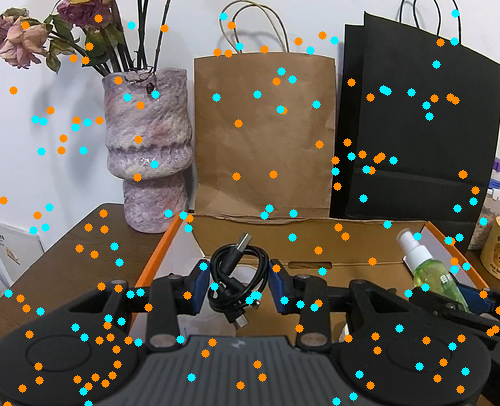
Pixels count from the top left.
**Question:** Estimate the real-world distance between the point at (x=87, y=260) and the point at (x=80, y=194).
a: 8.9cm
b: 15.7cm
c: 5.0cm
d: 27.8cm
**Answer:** d

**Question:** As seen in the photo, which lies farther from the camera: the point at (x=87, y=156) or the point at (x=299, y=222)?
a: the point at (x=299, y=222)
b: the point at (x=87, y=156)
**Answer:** b

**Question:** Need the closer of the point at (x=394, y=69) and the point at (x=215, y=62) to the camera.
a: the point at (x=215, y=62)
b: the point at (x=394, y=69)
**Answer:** b

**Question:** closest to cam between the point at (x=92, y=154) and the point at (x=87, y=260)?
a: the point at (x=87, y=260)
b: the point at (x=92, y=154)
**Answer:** a

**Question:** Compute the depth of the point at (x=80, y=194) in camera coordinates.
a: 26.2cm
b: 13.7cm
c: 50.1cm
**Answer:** c

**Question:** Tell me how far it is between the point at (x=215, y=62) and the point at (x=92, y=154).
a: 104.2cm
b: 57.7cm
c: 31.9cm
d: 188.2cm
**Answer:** c

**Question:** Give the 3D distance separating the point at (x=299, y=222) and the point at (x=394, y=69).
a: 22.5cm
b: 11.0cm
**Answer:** a

